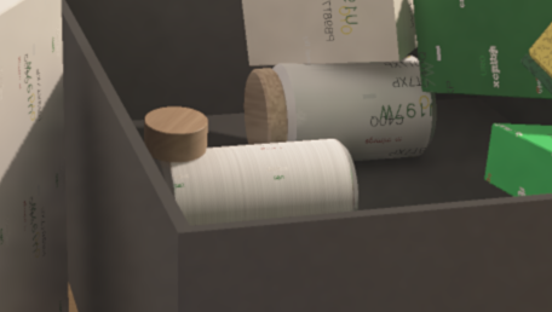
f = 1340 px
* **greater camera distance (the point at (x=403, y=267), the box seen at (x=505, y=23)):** The box seen at (x=505, y=23).
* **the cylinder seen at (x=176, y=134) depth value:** 81 centimeters.
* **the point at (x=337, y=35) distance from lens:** 97 centimeters.
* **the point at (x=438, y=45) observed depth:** 95 centimeters.
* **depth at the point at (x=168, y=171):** 82 centimeters.
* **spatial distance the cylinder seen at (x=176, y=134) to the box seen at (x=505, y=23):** 24 centimeters.
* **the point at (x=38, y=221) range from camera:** 66 centimeters.
